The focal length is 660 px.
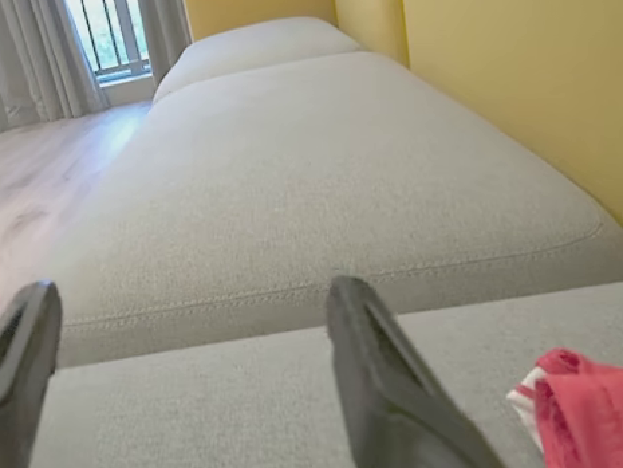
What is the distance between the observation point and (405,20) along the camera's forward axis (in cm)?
152.3

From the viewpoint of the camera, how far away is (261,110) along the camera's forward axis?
40.54 inches

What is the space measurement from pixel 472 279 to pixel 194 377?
26.8 centimetres

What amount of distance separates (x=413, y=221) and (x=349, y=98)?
483 mm

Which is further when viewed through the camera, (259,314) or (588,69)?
(588,69)

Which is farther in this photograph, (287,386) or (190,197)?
(190,197)

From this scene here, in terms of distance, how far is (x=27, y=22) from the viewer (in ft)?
11.125

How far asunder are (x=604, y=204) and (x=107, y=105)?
11.021 ft

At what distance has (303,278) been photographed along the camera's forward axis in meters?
0.556

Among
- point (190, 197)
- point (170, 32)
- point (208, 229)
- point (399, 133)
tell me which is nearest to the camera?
point (208, 229)

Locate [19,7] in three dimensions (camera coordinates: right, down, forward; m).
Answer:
(-1.563, -1.232, 3.363)

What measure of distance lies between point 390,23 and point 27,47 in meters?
2.571

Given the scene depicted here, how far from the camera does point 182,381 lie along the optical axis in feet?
1.201

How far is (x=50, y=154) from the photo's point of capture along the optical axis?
2.805 metres

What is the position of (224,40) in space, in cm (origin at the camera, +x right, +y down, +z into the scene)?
(-29.4, -65.1, 222.1)

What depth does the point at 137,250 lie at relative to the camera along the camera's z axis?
0.613 meters

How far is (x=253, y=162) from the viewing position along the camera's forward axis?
0.777 meters

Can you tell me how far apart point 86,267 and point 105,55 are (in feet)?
11.132

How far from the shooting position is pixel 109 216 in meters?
0.713

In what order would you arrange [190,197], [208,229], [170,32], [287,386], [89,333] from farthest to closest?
1. [170,32]
2. [190,197]
3. [208,229]
4. [89,333]
5. [287,386]

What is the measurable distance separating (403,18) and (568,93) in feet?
3.087

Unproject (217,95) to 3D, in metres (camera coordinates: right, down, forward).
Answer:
(-0.179, -0.264, 1.256)

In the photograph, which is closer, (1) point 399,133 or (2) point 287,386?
(2) point 287,386
